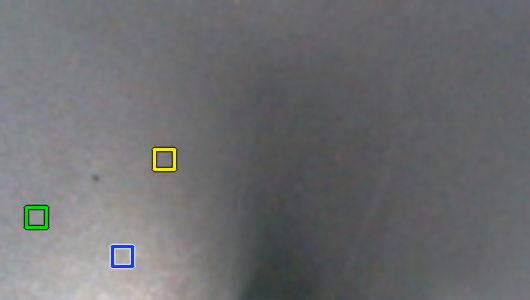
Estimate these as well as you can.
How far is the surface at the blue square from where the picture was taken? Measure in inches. Estimated at 4.1 in.
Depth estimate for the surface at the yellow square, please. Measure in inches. About 4.0 in.
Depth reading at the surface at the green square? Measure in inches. Maybe 4.1 in.
